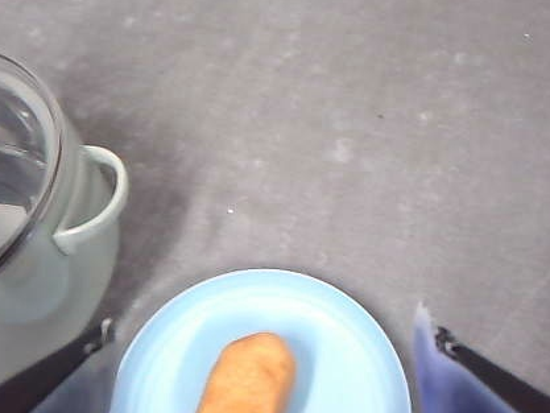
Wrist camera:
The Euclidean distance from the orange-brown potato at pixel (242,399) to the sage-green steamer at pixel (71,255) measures 5.5 inches.
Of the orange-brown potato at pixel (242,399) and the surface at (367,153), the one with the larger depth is the surface at (367,153).
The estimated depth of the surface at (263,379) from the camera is 14.3 inches.
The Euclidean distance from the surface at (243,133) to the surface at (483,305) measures 9.9 inches.
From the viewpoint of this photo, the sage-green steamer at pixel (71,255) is 14.8 inches away.
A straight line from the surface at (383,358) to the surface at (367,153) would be 7.5 inches long.
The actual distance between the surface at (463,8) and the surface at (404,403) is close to 16.4 inches.
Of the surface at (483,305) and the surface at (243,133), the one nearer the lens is the surface at (483,305).
